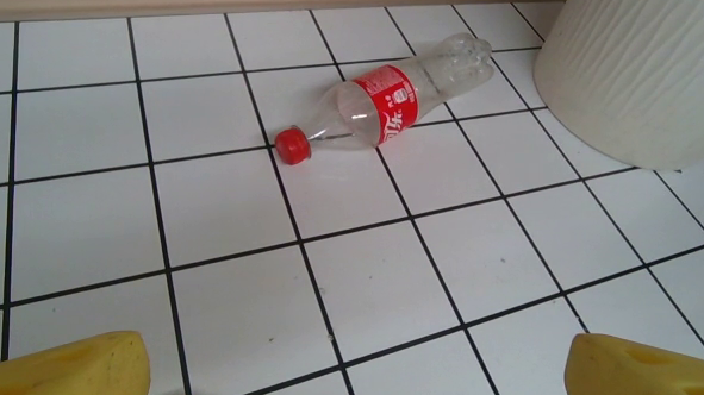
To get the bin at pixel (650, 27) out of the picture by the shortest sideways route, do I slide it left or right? right
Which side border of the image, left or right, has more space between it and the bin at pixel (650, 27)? left
